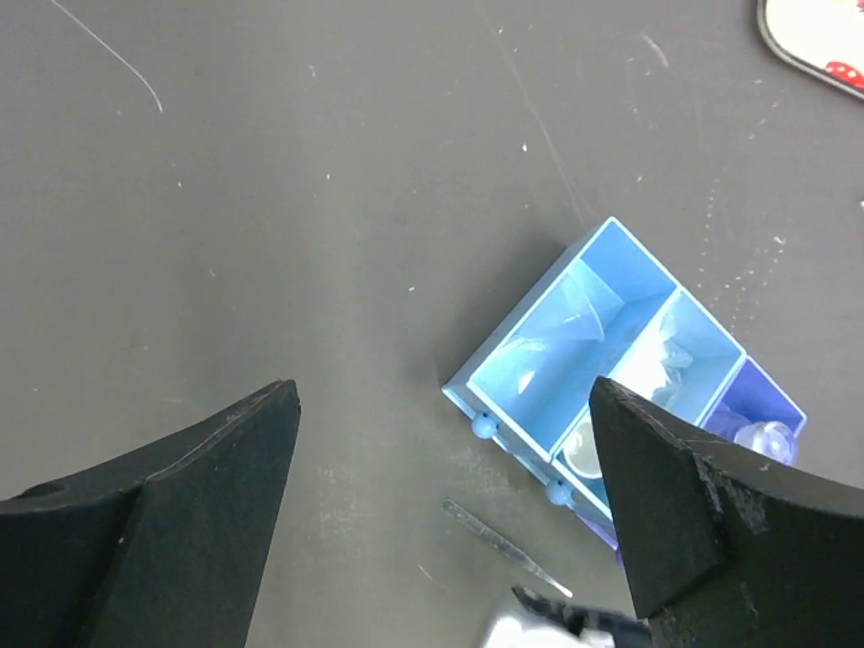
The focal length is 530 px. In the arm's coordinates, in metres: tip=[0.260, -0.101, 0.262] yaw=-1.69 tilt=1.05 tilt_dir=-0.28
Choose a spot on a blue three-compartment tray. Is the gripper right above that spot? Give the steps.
Blue three-compartment tray: pixel (591, 320)
Going straight down, the gripper lands at: (354, 403)
Error right in the image ~ 0.191 m
Error up in the image ~ 0.067 m
Image right, in the arm's axes = (cos(yaw), sin(yaw)) = (cos(-1.69), sin(-1.69)) = (-0.119, -0.993)
Image up, in the arm's axes = (-sin(yaw), cos(yaw)) = (0.993, -0.119)
Move = error right * image right + error up * image up = 0.191 * (-0.119, -0.993) + 0.067 * (0.993, -0.119) = (0.044, -0.198) m
Goal = tip + move = (0.260, -0.101) + (0.044, -0.198) = (0.304, -0.299) m
Length of the move = sqrt(0.044**2 + (-0.198)**2) = 0.203 m
Lined up (within 0.02 m)? 0.203 >= 0.02, so no
